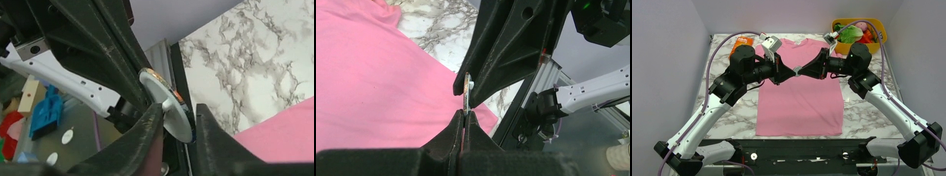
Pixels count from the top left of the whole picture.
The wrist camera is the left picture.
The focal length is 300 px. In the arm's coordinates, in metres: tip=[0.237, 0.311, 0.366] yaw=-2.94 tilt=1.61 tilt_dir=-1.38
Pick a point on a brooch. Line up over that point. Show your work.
Brooch: pixel (167, 105)
Where the gripper would land: (180, 110)
Offset right in the image ≈ 0.001 m
Offset up in the image ≈ -0.005 m
Image right, in the arm's axes = (cos(yaw), sin(yaw)) = (cos(-2.94), sin(-2.94)) = (-0.980, -0.200)
Image up, in the arm's axes = (-sin(yaw), cos(yaw)) = (0.200, -0.980)
Move = offset right × image right + offset up × image up = 0.001 × (-0.980, -0.200) + (-0.005) × (0.200, -0.980) = (-0.002, 0.005) m
New position = tip + move = (0.237, 0.311) + (-0.002, 0.005) = (0.235, 0.316) m
Length of the move = √((-0.002)² + 0.005²) = 0.005 m
Lined up before the move (within 0.02 m)? 0.005 < 0.02, so yes
